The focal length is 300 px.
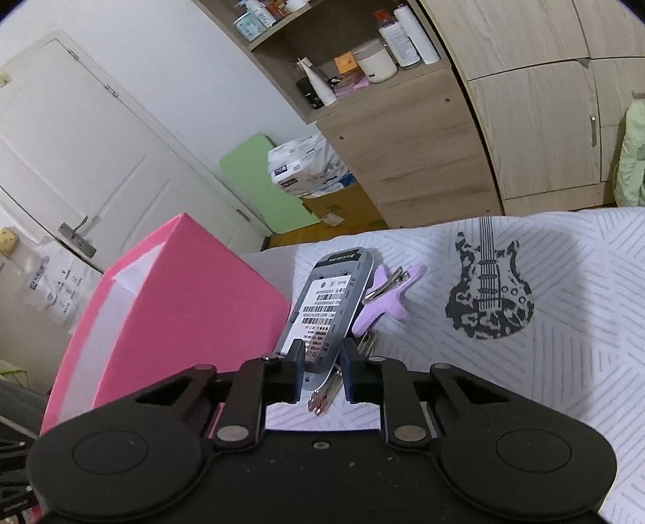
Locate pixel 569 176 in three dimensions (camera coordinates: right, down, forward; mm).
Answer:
(814, -331, 690)

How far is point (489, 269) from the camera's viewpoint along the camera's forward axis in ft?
0.525

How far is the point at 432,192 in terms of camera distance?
3.273ft

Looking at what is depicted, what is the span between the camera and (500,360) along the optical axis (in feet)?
0.424

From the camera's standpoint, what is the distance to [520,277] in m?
0.145

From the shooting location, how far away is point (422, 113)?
2.468ft

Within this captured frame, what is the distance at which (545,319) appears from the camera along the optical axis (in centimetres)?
12.4

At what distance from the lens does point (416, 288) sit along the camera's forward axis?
0.185m

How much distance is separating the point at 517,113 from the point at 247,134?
4.069ft

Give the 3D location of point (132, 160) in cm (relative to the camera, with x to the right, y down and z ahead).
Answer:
(-96.1, -59.7, 123.7)

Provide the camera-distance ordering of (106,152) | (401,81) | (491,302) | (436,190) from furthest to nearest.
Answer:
(106,152) > (436,190) > (401,81) > (491,302)

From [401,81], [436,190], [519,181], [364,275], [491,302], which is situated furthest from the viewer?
[436,190]

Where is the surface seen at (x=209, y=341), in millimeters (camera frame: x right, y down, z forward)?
(-67, 39, 171)

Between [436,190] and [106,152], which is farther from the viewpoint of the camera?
[106,152]

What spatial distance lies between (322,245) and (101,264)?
1272mm

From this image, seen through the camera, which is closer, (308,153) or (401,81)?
(401,81)

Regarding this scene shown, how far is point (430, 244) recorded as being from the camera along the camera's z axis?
0.643 ft

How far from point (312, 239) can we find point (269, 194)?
357 millimetres

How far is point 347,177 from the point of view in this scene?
1.264 metres

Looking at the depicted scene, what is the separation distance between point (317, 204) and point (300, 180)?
19.9 centimetres

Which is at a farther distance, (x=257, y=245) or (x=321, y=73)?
(x=257, y=245)

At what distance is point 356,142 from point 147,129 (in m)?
1.194

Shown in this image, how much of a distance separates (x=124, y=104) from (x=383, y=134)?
54.83 inches
